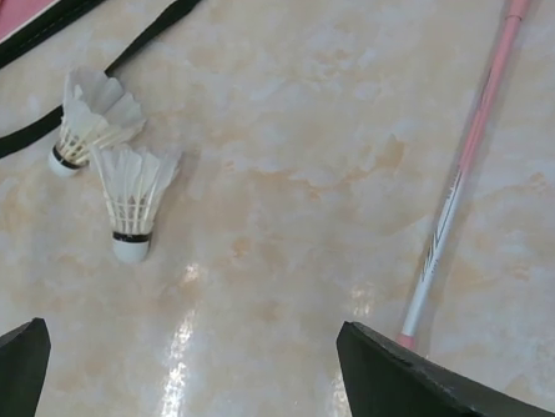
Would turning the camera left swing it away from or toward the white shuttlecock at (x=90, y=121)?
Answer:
Toward.
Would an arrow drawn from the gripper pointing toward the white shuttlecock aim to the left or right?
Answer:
Left.
